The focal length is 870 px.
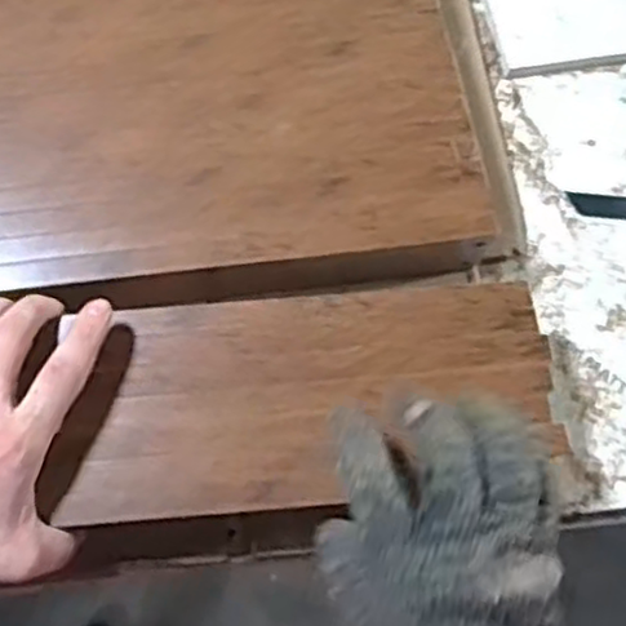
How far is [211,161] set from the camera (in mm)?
502

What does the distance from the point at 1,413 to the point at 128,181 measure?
6.11 inches

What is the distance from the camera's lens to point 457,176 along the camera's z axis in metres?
0.511

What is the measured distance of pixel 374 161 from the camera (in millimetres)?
513

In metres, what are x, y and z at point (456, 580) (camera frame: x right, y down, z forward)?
(0.058, 0.111, 0.390)

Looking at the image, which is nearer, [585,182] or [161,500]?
[161,500]

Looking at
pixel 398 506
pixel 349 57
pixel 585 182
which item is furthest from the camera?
pixel 585 182

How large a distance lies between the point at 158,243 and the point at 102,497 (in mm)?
141

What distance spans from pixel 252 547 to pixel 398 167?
0.233 metres

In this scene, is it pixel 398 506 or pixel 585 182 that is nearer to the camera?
pixel 398 506

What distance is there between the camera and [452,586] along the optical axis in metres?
0.389

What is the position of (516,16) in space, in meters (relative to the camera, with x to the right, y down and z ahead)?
(0.146, -0.216, 0.627)

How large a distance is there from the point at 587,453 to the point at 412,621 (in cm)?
20.5

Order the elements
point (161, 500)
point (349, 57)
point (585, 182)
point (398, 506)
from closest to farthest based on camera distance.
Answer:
point (398, 506)
point (161, 500)
point (349, 57)
point (585, 182)

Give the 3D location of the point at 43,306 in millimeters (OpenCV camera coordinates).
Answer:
(-143, -4, 449)

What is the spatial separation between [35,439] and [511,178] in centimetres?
35.5

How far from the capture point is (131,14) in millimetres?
525

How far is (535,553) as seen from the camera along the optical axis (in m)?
0.412

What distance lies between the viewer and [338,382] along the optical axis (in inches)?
18.68

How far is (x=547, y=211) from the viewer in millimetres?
593

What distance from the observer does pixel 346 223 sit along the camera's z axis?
498 millimetres

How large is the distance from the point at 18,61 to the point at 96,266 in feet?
0.468
